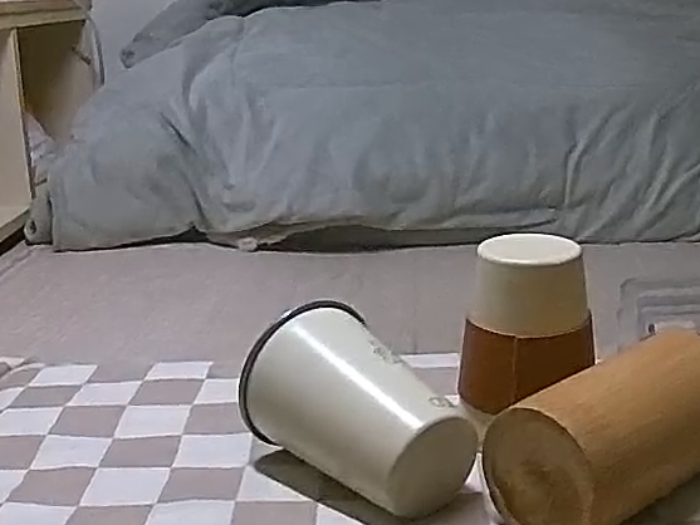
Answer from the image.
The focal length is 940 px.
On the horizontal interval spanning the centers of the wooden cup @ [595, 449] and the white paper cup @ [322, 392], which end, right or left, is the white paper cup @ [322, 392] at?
Left
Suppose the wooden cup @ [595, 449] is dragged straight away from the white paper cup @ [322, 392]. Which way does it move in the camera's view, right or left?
Right
